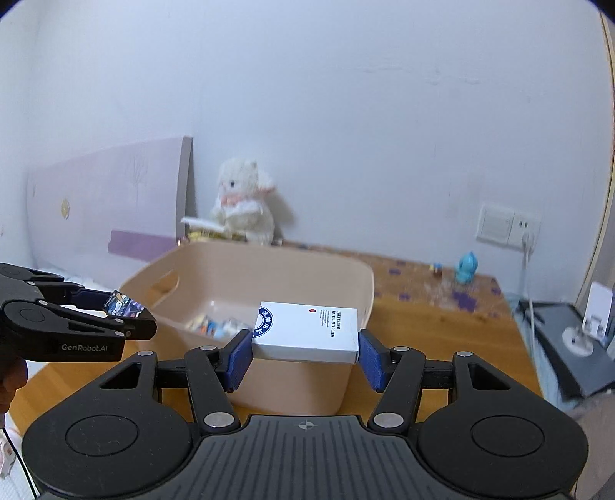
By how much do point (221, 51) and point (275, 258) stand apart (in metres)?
0.628

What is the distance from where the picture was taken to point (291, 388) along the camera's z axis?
0.820 ft

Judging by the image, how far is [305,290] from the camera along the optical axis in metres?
0.431

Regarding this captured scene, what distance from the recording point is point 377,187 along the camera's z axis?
2.103 ft

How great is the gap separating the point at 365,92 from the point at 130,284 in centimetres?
60.0

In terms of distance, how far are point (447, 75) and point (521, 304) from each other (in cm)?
57.2

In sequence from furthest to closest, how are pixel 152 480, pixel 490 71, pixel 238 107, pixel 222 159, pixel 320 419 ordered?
pixel 222 159 → pixel 238 107 → pixel 490 71 → pixel 320 419 → pixel 152 480

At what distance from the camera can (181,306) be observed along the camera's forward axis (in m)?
0.433

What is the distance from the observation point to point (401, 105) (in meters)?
0.540

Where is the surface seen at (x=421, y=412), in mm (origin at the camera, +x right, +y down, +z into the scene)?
(138, 168, 290)

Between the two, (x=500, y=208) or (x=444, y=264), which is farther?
(x=444, y=264)

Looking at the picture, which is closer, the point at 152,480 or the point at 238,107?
the point at 152,480

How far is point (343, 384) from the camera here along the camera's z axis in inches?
10.33

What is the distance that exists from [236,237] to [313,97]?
37.6 centimetres

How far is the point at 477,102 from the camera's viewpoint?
47.5cm

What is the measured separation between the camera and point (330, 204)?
2.278 ft

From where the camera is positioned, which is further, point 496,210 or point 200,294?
point 496,210

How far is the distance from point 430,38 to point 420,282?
56.7cm

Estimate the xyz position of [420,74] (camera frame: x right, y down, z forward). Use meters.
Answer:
(0.257, -0.435, 0.492)

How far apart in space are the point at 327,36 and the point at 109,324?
70.8 cm

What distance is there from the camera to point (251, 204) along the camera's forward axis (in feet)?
2.105

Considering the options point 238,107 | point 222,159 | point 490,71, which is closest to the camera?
point 490,71

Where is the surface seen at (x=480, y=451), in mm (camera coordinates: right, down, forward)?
(36, 37, 42)
